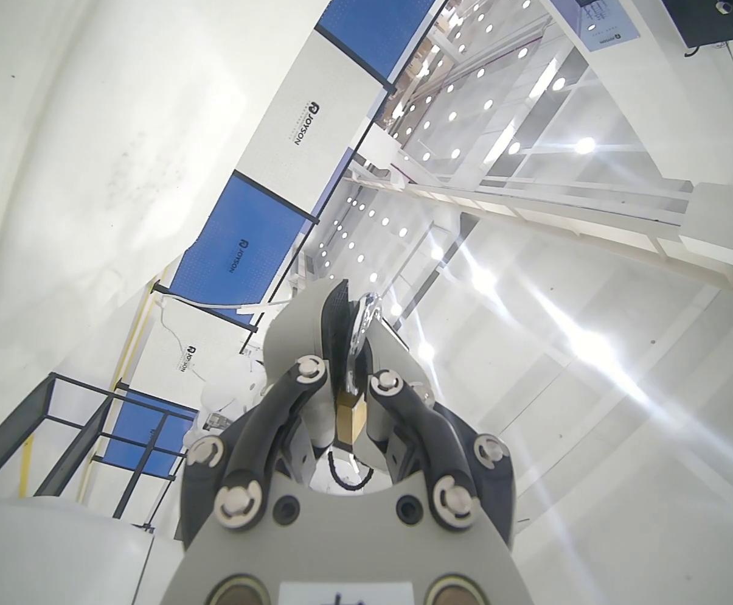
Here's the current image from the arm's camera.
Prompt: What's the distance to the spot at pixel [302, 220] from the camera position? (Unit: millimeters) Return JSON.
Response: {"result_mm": 2926}

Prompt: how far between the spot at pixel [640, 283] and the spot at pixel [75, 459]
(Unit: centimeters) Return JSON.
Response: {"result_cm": 727.8}

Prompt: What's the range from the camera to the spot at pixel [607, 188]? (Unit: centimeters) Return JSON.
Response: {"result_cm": 541.2}

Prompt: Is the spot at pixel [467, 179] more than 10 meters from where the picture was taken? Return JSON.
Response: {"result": false}

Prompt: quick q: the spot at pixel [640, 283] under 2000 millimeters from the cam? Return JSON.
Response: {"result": false}

